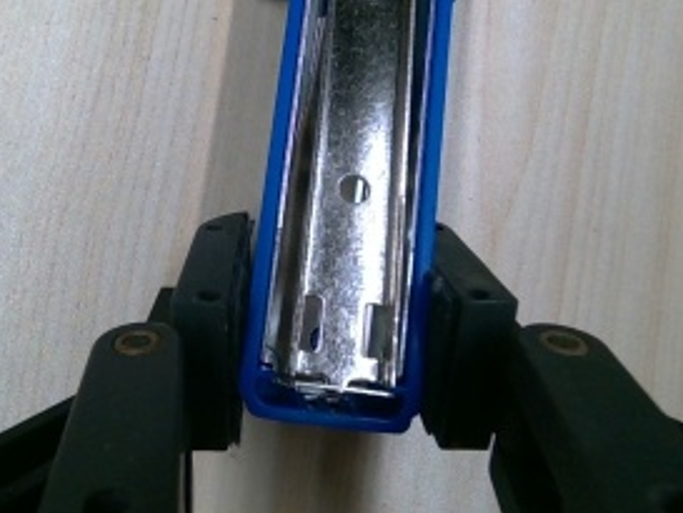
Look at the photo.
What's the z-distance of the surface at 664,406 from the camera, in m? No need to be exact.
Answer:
0.12 metres
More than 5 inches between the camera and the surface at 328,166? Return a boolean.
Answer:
false
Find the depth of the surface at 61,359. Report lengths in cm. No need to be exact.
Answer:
10 centimetres
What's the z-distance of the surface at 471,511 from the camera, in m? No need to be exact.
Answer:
0.11 metres
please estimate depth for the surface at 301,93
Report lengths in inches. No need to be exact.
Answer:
3 inches
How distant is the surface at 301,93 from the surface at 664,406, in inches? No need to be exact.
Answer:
4 inches
